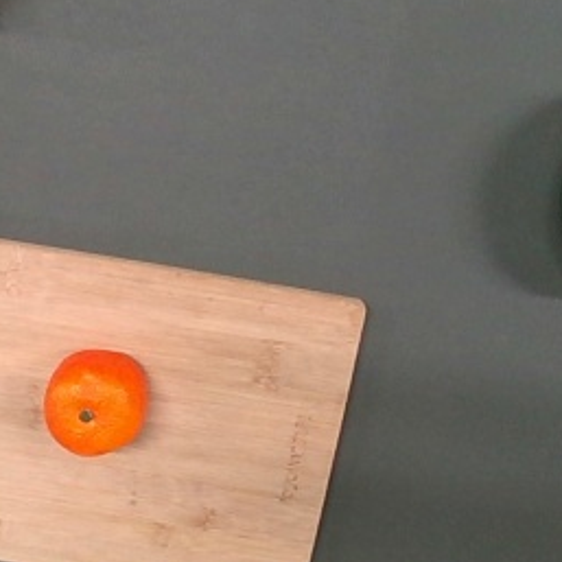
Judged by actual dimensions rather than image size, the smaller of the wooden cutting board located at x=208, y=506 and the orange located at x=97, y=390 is the orange.
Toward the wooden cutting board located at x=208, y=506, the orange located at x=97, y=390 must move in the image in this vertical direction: down.
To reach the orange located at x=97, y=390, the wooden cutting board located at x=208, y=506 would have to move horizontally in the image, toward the left.
